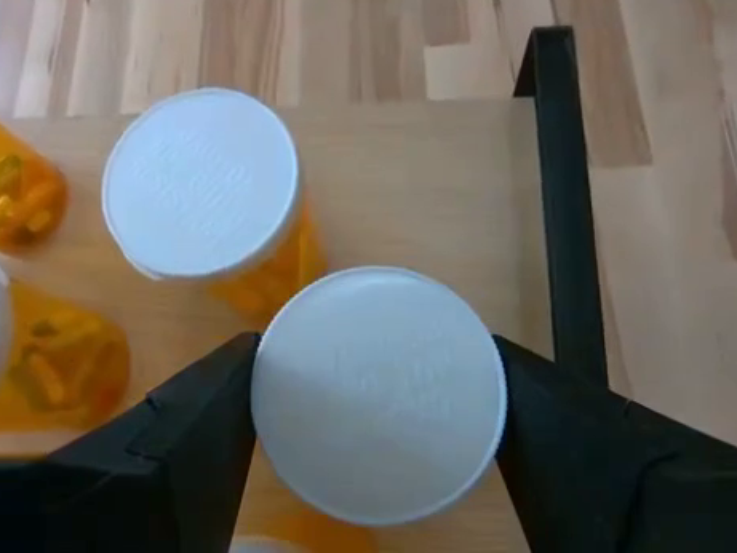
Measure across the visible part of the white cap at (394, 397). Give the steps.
Real size: about 4.4 cm
Endpoints: (251, 397), (505, 397)
Size in the image = 505 - 251 = 254 px
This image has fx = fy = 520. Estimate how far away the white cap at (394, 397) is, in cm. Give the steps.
Depth = focal length * real size / size in the image = 520 * 4.4 / 254 = 9.0 cm
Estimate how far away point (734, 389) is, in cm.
27.3
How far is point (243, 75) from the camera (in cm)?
36.7
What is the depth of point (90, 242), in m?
0.188
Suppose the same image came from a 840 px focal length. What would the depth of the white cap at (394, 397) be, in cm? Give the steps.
Depth = focal length * real size / size in the image = 840 * 4.4 / 254 = 14.6 cm
